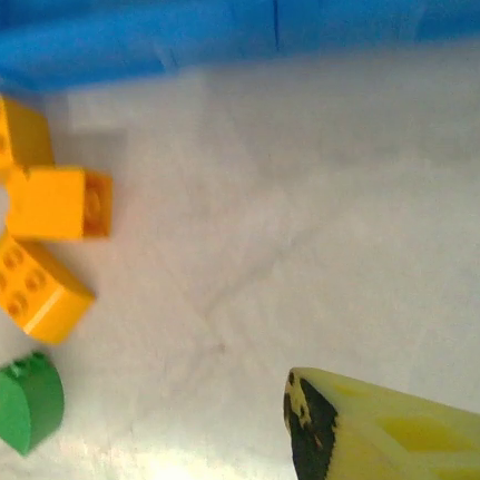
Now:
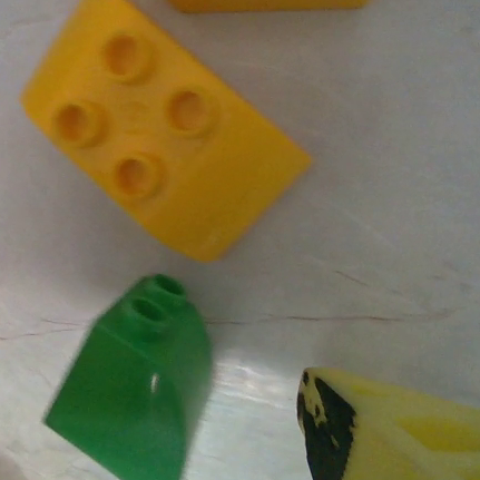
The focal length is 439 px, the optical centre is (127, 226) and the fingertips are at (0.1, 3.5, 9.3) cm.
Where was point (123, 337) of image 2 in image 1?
[9, 378]
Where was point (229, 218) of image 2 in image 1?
[58, 324]
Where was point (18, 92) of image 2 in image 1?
out of view
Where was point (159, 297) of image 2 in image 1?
[30, 361]
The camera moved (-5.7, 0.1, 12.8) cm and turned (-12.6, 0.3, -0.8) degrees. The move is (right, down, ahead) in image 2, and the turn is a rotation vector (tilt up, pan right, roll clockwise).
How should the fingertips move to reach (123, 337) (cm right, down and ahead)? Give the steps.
Same point in image 1: (9, 378)
Lens distortion: small
Corrected for the turn = (9, 378) rotated by (12.6, -0.3, 0.8) degrees = (11, 275)
Shift in x = 11 - 123 = -112 px
Pixels from centre = 11 - 127 = -116 px
Depth = (focal length * move right - pixels from centre * move ahead) / shift = (439 * (-5.7) - (-116) * 12.8) / (-112) = (-2502.3 - (-1484.8)) / (-112) = -1017.5 / (-112) = 9.1 cm
Right of the camera = (x - centre x) * depth / focal length = (123 - 127) * 9.1 / 439 = -0.1 cm
Down from the camera = (y - centre y) * depth / focal length = (337 - 226) * 9.1 / 439 = 2.3 cm
From the fingertips = (right, down, depth) - fingertips = (-0.1, 2.3, 9.1) - (0.1, 3.5, 9.3) = (-0.2, -1.2, -0.2) cm
Between the fingers? maybe
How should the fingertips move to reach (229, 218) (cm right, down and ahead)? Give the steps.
Same point in image 1: (58, 324)
Lens distortion: small
Corrected for the turn = (58, 324) rotated by (12.6, -0.3, 0.8) degrees = (57, 225)
Shift in x = 57 - 229 = -172 px
Pixels from centre = 57 - 127 = -70 px
Depth = (focal length * move right - pixels from centre * move ahead) / shift = (439 * (-5.7) - (-70) * 12.8) / (-172) = (-2502.3 - (-896)) / (-172) = -1606.3 / (-172) = 9.3 cm
Right of the camera = (x - centre x) * depth / focal length = (229 - 127) * 9.3 / 439 = 2.2 cm
Down from the camera = (y - centre y) * depth / focal length = (218 - 226) * 9.3 / 439 = -0.2 cm
From the fingertips = (right, down, depth) - fingertips = (2.2, -0.2, 9.3) - (0.1, 3.5, 9.3) = (2.1, -3.7, 0.0) cm
Between the fingers? no
